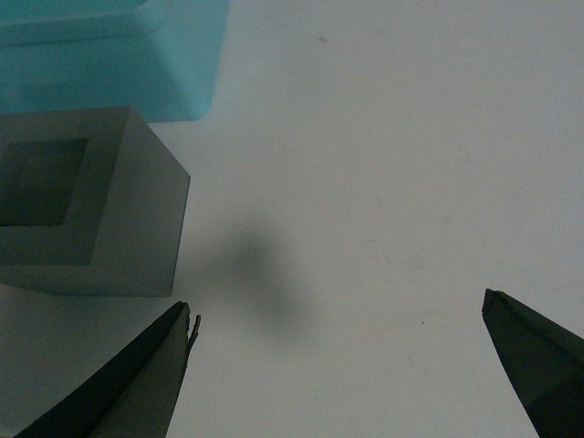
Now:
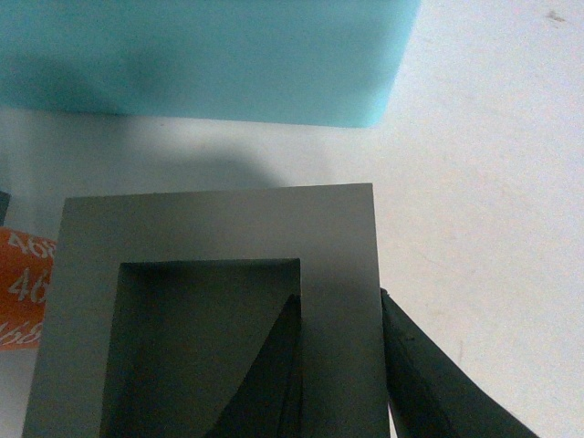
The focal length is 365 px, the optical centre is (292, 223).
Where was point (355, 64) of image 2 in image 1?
[170, 85]
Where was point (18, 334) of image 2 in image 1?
out of view
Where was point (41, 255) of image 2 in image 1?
out of view
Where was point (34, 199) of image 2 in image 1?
out of view
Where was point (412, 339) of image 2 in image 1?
on the gripper
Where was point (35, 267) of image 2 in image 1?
out of view
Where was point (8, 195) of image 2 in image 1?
out of view
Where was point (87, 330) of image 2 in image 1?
out of view
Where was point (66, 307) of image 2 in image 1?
out of view
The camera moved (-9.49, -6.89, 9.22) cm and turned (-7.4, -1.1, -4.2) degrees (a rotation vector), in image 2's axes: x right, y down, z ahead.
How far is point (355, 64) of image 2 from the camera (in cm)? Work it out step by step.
Match in image 1: (170, 85)
Lens distortion: small
Corrected for the turn = (170, 85) rotated by (7.4, 1.1, 4.2) degrees = (183, 20)
Parallax in x = 183 − 355 = -172 px
Pixels from centre = 183 − 292 = -109 px
Depth = (focal length × move right − pixels from centre × move ahead) ÷ parallax = (365 × (-9.49) − (-109) × 9.22) ÷ (-172) = (-3463.85 − (-1004.98)) ÷ (-172) = -2458.87 ÷ (-172) = 14.3 cm
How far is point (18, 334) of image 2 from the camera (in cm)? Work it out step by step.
Match in image 1: out of view, so can't triangulate
Depth ≈ 13.2 cm
